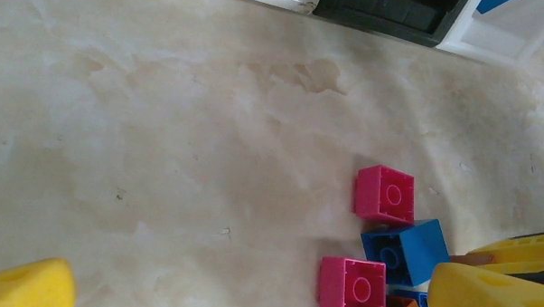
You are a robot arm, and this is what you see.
Question: Looking across the image horizontally, which side of the pink lego seen at (351, 284) are the gripper fingers on?
Answer: left

Question: Looking at this shot, is the blue brick seen at (410, 251) on the left side of the fingertips?
Answer: no

Question: Gripper should back off from the pink lego seen at (351, 284). Down or up in the image?
Answer: up

